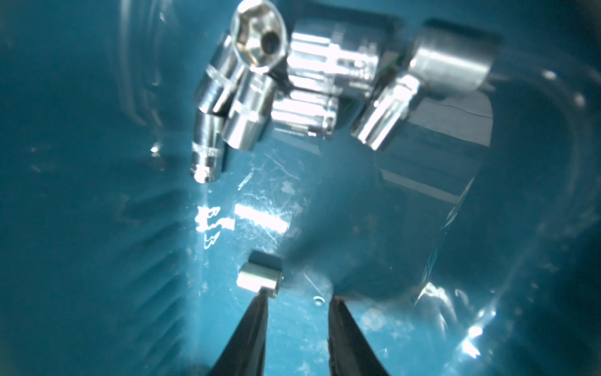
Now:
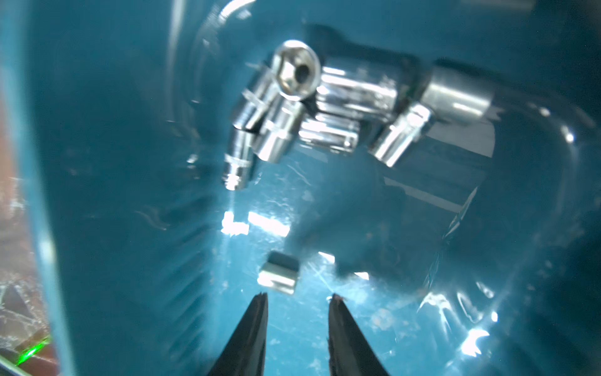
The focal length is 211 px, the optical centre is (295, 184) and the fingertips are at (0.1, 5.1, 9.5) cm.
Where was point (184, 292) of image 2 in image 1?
[159, 295]
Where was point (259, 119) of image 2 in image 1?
[226, 100]
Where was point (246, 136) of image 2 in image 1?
[213, 121]
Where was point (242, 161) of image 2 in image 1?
[211, 150]
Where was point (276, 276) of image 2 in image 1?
[257, 276]
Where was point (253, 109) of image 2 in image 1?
[219, 89]
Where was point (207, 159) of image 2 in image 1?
[173, 148]
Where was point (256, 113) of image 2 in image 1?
[223, 93]
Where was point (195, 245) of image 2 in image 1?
[166, 244]
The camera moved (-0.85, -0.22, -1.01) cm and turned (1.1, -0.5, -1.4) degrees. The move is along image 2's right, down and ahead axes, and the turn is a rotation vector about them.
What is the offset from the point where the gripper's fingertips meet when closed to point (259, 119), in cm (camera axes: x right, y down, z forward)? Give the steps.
Match in image 1: (226, 100)
Lens distortion: small
With the camera's turn undone = (226, 100) rotated by (-1.1, 0.5, 1.4) degrees = (231, 103)
Disparity in x = 231 - 259 = -28 px
Pixels from centre = 231 - 295 = -64 px
Depth = (focal length * move right - pixels from centre * move ahead) / disparity = (211 * (-0.85) - (-64) * (-1.01)) / (-28) = (-179.35 - 64.64) / (-28) = -243.99 / (-28) = 8.7 cm
Right of the camera ~ -1.5 cm
Down from the camera ~ -2.5 cm
From the fingertips = (right, down, depth) - fingertips = (-1.5, -2.5, 8.7) - (0.1, 5.1, 9.5) = (-1.6, -7.6, -0.8) cm
Between the fingers? no
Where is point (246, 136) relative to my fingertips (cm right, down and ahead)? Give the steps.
Match in image 1: (213, 121)
Lens distortion: small
With the camera's turn undone = (213, 121) rotated by (-1.1, 0.5, 1.4) degrees = (217, 124)
Disparity in x = 217 - 246 = -29 px
Pixels from centre = 217 - 295 = -78 px
Depth = (focal length * move right - pixels from centre * move ahead) / disparity = (211 * (-0.85) - (-78) * (-1.01)) / (-29) = (-179.35 - 78.78) / (-29) = -258.13 / (-29) = 8.9 cm
Right of the camera = (x - centre x) * depth / focal length = (246 - 295) * 8.9 / 211 = -2.1 cm
Down from the camera = (y - centre y) * depth / focal length = (136 - 184) * 8.9 / 211 = -2.0 cm
From the fingertips = (right, down, depth) - fingertips = (-2.1, -2.0, 8.9) - (0.1, 5.1, 9.5) = (-2.2, -7.1, -0.6) cm
Between the fingers? no
